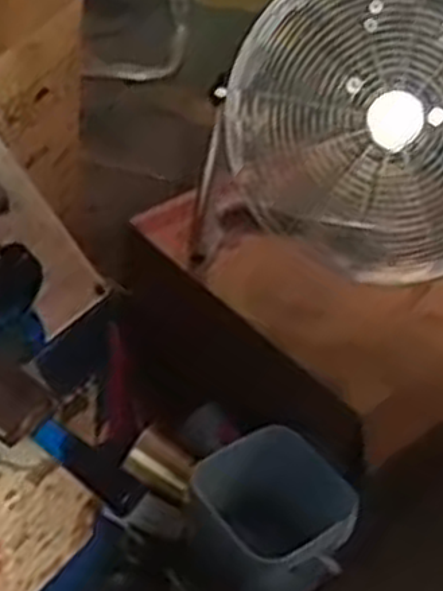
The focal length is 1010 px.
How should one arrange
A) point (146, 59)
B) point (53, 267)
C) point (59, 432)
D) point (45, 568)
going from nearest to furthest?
point (59, 432), point (53, 267), point (45, 568), point (146, 59)

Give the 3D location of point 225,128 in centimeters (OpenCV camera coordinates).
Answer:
(0.5, -27.3, 169.1)

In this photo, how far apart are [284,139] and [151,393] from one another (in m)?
0.476

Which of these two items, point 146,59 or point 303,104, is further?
point 146,59

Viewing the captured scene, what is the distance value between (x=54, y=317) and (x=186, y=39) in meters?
1.724

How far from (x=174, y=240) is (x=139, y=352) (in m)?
0.247

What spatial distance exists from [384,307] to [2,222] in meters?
0.913

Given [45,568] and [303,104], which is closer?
[45,568]

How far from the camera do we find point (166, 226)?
1.841m

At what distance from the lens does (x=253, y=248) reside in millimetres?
1756

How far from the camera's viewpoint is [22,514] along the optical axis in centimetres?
110.3

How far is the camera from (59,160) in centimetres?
157.4

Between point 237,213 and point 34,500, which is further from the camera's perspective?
point 237,213

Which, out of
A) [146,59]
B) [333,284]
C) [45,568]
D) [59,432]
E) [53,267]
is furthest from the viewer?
[146,59]

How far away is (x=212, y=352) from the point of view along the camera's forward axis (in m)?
1.754

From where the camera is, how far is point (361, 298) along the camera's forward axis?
1.779 m

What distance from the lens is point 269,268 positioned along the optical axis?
1.767 metres

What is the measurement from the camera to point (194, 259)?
1824 mm

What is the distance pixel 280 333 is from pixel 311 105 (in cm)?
41.1

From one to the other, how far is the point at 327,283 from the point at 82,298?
0.735 metres

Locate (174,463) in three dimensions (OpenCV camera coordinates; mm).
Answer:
(-79, 280, 1670)

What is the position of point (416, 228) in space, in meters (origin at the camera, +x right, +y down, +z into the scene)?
(0.317, -0.108, 1.682)

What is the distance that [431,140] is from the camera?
5.250 feet
